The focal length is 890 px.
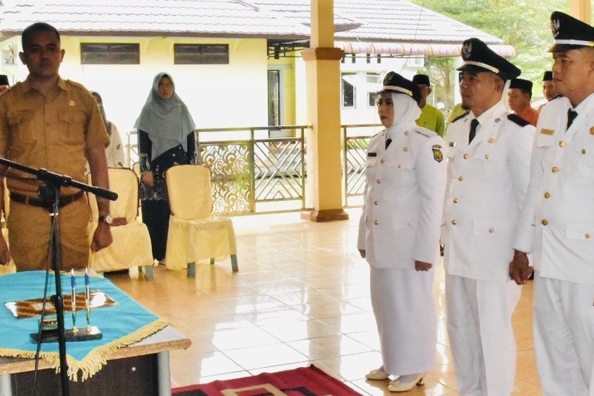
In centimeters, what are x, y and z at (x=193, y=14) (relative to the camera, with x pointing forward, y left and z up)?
(1414, 164, 292)

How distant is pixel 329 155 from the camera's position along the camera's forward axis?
422 inches

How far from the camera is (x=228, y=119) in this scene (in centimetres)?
1649

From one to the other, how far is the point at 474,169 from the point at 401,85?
74cm

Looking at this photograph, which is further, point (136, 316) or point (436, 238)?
point (436, 238)

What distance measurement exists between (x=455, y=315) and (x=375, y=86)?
17846 mm

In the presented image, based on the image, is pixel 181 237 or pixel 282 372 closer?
pixel 282 372

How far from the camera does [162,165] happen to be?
8672mm

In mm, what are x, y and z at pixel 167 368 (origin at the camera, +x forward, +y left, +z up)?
(2860, 407, -536)

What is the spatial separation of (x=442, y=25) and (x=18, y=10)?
8.02m

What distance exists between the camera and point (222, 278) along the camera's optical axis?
303 inches

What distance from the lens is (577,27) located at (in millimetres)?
3376

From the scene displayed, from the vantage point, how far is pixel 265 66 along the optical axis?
53.6 ft

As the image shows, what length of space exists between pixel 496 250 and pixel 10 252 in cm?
220

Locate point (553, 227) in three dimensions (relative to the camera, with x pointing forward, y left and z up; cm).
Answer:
(348, -100, -11)

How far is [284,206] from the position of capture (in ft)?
41.6

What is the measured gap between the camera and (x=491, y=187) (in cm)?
408

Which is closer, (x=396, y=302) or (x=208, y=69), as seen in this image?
(x=396, y=302)

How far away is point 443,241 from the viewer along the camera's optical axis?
449cm

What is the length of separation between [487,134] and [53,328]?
2.22 m

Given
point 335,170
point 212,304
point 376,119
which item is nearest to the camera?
point 212,304

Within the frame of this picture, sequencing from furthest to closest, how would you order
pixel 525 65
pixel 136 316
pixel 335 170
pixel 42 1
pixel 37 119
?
pixel 525 65
pixel 42 1
pixel 335 170
pixel 37 119
pixel 136 316

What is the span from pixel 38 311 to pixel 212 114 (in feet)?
43.8
